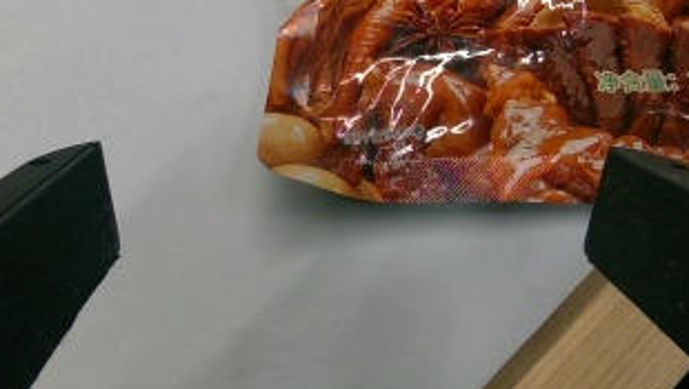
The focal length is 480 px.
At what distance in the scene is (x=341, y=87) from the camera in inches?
5.96

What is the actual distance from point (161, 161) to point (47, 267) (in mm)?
97

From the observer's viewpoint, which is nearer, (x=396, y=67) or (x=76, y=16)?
(x=396, y=67)

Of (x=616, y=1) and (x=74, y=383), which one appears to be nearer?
(x=74, y=383)

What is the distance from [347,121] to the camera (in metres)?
0.15

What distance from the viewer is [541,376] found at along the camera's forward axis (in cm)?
11.7

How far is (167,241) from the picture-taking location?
0.15 metres

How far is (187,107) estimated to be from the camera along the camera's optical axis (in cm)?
17.1

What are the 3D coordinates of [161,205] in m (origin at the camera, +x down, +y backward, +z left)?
(0.004, -0.154, 0.060)

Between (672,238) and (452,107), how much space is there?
0.265 ft

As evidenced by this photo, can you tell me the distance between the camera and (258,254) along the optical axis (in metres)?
0.14

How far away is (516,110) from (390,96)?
0.04 m

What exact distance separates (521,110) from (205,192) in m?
0.10

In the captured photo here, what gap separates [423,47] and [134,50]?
11.6cm

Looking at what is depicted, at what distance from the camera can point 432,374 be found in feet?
0.41

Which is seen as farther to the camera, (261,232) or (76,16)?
(76,16)

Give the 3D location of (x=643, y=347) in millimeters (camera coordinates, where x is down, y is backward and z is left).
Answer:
(36, -118, -70)

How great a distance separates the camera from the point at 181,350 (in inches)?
5.29

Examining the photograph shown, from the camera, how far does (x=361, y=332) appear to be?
5.21 inches

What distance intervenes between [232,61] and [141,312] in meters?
0.10

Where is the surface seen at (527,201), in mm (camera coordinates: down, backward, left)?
(2, -137, -51)

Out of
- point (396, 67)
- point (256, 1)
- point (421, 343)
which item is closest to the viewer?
point (421, 343)

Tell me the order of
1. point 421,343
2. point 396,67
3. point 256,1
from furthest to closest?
point 256,1
point 396,67
point 421,343
